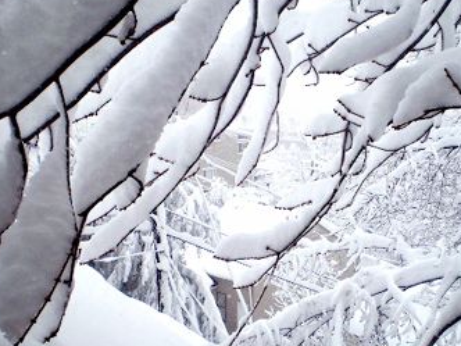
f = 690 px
The camera is separated from the snow-laden limb at [36, 245] by 1005 mm.
Tip to tip, the snow-laden limb at [36, 245] measures about 335 mm.
